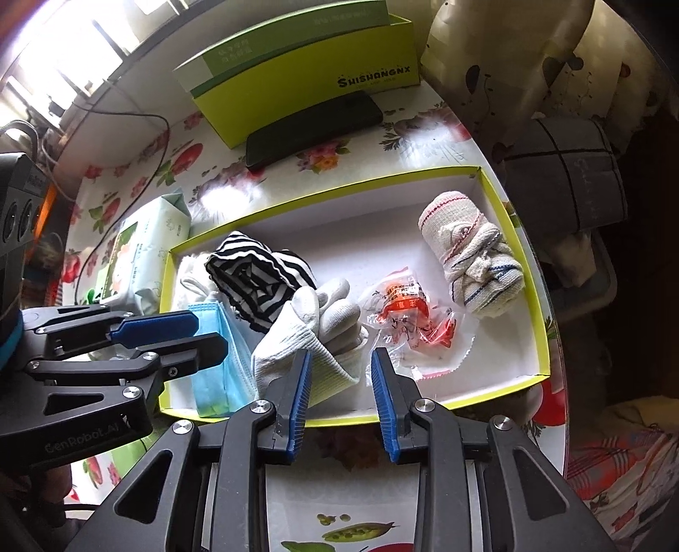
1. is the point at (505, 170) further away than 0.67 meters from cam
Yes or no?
no
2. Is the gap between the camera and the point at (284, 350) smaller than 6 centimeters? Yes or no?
no
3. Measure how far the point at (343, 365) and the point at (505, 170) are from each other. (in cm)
approx 40.8 centimeters
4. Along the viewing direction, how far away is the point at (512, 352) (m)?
It's 0.143 meters away.
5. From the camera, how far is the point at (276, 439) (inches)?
About 2.7 inches.
